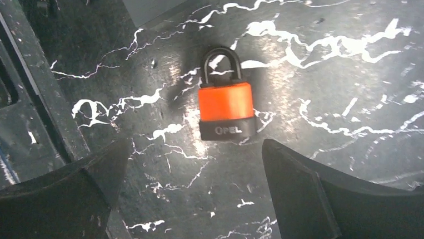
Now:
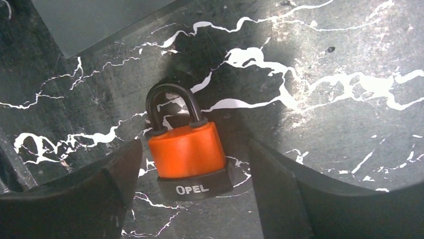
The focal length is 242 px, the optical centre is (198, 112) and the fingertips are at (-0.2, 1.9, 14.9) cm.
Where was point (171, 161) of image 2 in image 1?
[215, 107]
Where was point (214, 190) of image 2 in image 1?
[245, 132]
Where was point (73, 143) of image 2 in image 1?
[123, 105]
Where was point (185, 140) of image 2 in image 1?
[227, 91]
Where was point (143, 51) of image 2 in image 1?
[186, 26]
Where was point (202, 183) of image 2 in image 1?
[237, 125]
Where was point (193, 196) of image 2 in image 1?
[227, 137]
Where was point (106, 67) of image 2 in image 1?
[156, 40]
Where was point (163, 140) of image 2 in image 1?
[211, 89]
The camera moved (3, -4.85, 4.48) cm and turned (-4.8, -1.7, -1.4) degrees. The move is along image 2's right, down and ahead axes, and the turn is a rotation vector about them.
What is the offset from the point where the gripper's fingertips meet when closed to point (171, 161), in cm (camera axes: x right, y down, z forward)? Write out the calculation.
Same point in image 1: (215, 107)
Lens distortion: small
Corrected for the turn = (215, 107) rotated by (4.8, 1.7, 1.4) degrees = (223, 87)
Disparity in y = 87 - 161 = -74 px
Pixels from centre = 87 - 112 = -25 px
Depth = (focal length * move down - pixels from centre * move ahead) / disparity = (242 * (-4.85) - (-25) * 4.48) / (-74) = (-1173.7 - (-112)) / (-74) = -1061.7 / (-74) = 14.3 cm
Right of the camera = (x - centre x) * depth / focal length = (171 - 198) * 14.3 / 242 = -1.6 cm
Down from the camera = (y - centre y) * depth / focal length = (161 - 112) * 14.3 / 242 = 2.9 cm
From the fingertips = (right, down, depth) - fingertips = (-1.6, 2.9, 14.3) - (-0.2, 1.9, 14.9) = (-1.4, 1.0, -0.6) cm
Is that point where the fingertips would close? yes
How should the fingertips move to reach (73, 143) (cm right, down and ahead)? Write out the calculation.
Same point in image 1: (123, 105)
Lens distortion: small
Corrected for the turn = (123, 105) rotated by (4.8, 1.7, 1.4) degrees = (131, 83)
Disparity in y = 83 - 143 = -60 px
Pixels from centre = 83 - 112 = -29 px
Depth = (focal length * move down - pixels from centre * move ahead) / disparity = (242 * (-4.85) - (-29) * 4.48) / (-60) = (-1173.7 - (-129.92)) / (-60) = -1043.78 / (-60) = 17.4 cm
Right of the camera = (x - centre x) * depth / focal length = (73 - 198) * 17.4 / 242 = -9.0 cm
Down from the camera = (y - centre y) * depth / focal length = (143 - 112) * 17.4 / 242 = 2.2 cm
From the fingertips = (right, down, depth) - fingertips = (-9.0, 2.2, 17.4) - (-0.2, 1.9, 14.9) = (-8.8, 0.3, 2.5) cm
Is that point where the fingertips would close? no
